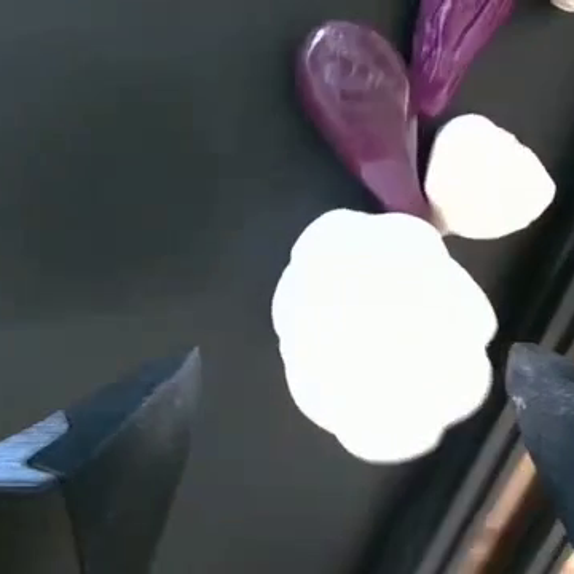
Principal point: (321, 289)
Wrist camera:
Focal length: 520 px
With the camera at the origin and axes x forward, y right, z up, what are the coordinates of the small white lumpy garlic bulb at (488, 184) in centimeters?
(14.5, 4.8, 2.9)
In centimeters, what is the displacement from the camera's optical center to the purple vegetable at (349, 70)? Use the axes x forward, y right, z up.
(13.2, 0.8, 5.5)
